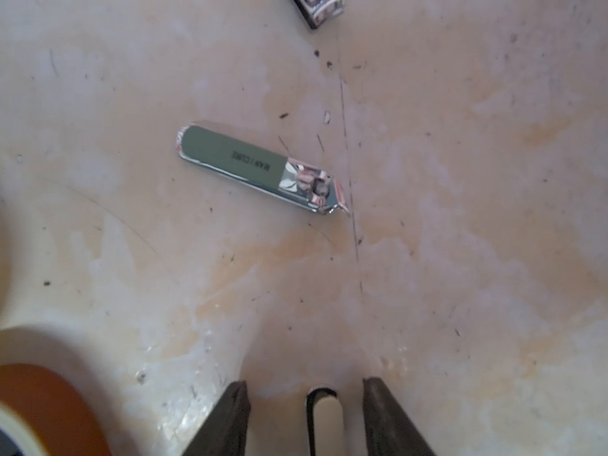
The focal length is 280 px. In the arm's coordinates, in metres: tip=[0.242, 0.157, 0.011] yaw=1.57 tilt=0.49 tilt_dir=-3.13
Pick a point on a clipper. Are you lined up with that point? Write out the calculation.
Clipper: at (325, 431)
Going straight down, the gripper lands at: (303, 396)
Error right in the image ≈ 0.007 m
Error up in the image ≈ -0.011 m
Image right, in the arm's axes = (cos(yaw), sin(yaw)) = (cos(1.57), sin(1.57)) = (0.001, 1.000)
Image up, in the arm's axes = (-sin(yaw), cos(yaw)) = (-1.000, 0.001)
Move = error right × image right + error up × image up = 0.007 × (0.001, 1.000) + (-0.011) × (-1.000, 0.001) = (0.011, 0.007) m
Target = tip + move = (0.242, 0.157) + (0.011, 0.007) = (0.253, 0.164) m
Length of the move = √(0.011² + 0.007²) = 0.013 m
Lined up (within 0.02 m)? 0.013 < 0.02, so yes
